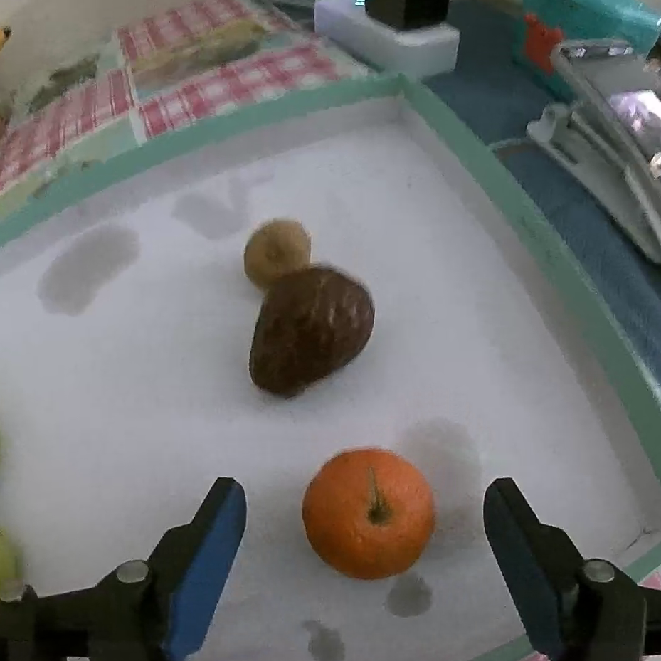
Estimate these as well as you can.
Q: Can you estimate how wide the orange at (x=369, y=505) actually is?
A. 13 mm
B. 21 mm
C. 34 mm
A: C. 34 mm
Q: Please tell me the depth of the white tray as seen from the camera.
A. 160 mm
B. 322 mm
C. 80 mm
D. 40 mm
A: A. 160 mm
